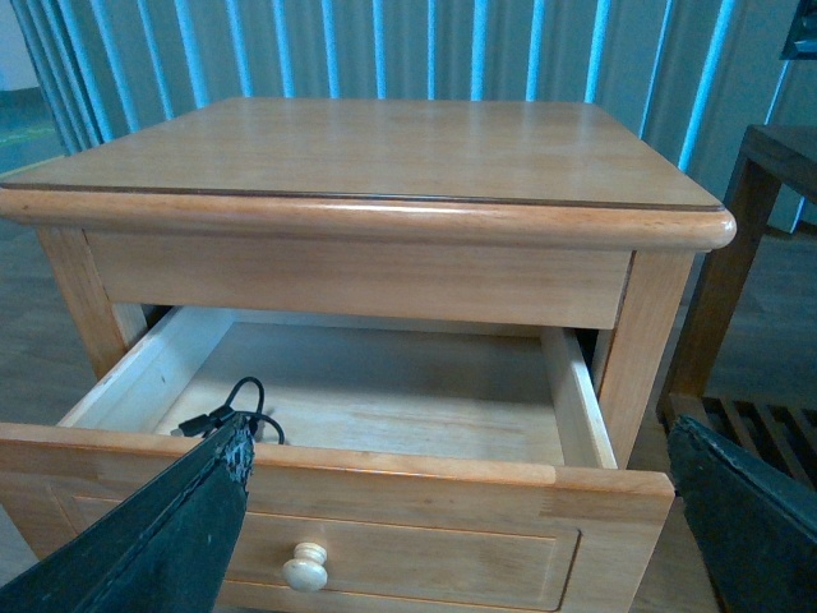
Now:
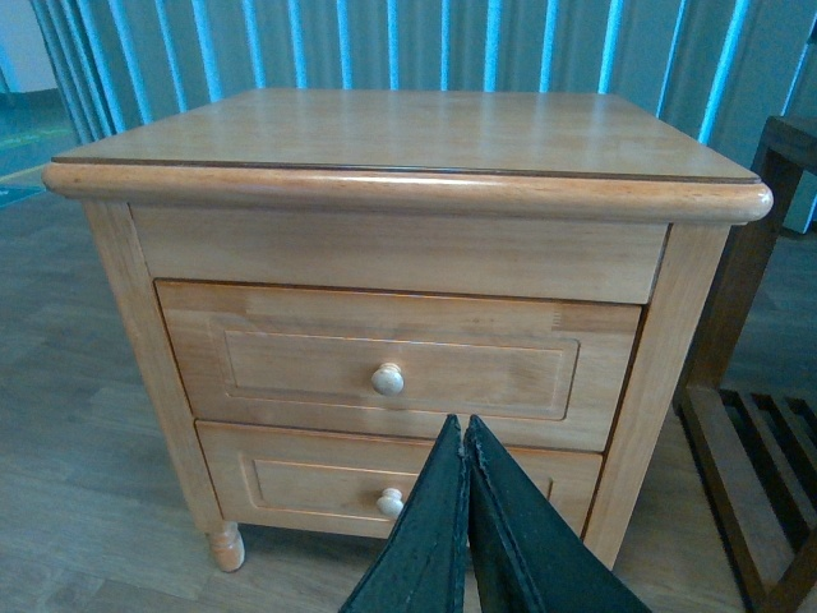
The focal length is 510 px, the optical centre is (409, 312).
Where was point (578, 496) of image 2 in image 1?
hidden
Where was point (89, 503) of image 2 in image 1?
hidden
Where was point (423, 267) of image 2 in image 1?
[385, 293]
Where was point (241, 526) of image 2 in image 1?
hidden
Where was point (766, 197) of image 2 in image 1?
[729, 224]
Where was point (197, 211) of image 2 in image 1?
[152, 237]
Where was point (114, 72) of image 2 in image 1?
[97, 73]
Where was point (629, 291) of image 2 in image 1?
[595, 317]
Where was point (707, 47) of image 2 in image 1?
[694, 49]
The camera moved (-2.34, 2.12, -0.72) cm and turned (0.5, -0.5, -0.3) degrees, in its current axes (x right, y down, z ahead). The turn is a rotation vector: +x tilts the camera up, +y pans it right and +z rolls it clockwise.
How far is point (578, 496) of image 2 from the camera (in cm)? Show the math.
Same point in image 1: hidden, so can't triangulate
Depth: about 47.0 cm
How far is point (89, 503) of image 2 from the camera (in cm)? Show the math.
Same point in image 1: hidden, so can't triangulate
Depth: about 71.1 cm
